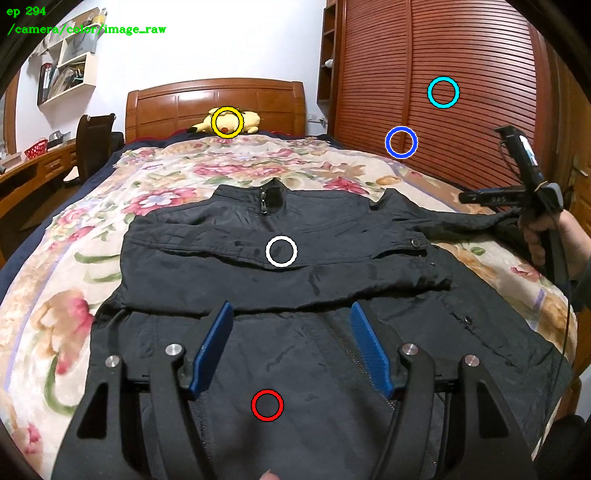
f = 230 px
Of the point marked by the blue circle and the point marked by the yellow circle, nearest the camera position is the point marked by the blue circle.
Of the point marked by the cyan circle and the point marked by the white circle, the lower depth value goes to the point marked by the white circle.
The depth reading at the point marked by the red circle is 140 mm.
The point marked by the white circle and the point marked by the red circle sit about 216 mm from each other.
